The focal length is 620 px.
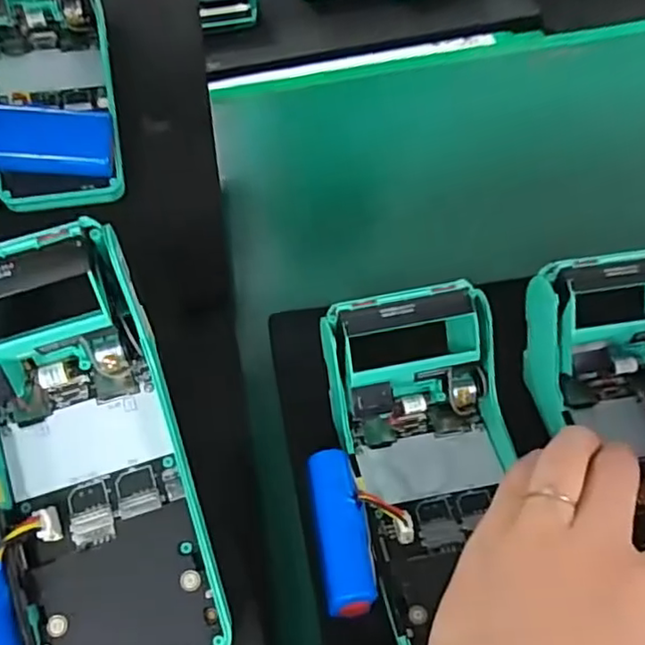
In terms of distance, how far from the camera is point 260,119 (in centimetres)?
65.5

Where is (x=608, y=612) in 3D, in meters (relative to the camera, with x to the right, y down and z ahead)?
(0.101, 0.103, 0.220)

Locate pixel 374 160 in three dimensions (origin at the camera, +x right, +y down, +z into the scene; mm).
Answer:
(52, -167, 686)

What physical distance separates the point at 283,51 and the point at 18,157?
0.29m

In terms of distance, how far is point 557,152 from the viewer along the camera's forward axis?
2.082 ft

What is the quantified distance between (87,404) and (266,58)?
40.5cm

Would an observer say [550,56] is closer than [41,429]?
No

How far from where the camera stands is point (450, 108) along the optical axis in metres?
0.66

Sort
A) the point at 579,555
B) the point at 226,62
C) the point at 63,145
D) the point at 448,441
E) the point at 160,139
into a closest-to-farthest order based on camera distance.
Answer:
1. the point at 579,555
2. the point at 448,441
3. the point at 63,145
4. the point at 160,139
5. the point at 226,62

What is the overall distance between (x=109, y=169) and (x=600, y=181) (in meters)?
0.46

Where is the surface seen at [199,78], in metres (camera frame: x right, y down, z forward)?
(-0.083, -0.159, 0.428)

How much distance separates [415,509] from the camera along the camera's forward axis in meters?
0.29

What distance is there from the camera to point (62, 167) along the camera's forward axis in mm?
359

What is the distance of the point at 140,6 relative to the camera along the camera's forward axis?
43.3 centimetres

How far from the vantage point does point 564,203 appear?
25.18 inches

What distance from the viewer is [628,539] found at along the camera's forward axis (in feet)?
0.79

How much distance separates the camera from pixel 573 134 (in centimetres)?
62.4

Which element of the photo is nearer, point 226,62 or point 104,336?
point 104,336

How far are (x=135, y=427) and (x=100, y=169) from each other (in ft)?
0.59

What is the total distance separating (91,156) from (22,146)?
0.127 ft

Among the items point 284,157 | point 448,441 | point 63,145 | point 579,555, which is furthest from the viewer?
point 284,157

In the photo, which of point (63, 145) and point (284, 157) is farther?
point (284, 157)

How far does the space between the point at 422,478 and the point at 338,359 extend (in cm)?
7.1
